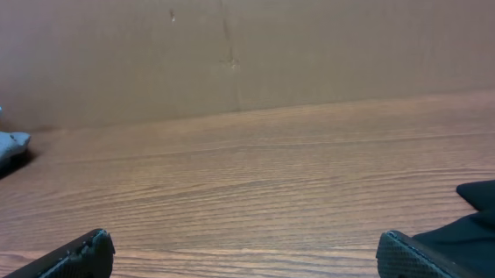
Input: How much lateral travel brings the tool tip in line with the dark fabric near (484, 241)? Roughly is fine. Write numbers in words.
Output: twenty-three centimetres to the right
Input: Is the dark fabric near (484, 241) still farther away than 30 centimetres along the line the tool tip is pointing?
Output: no
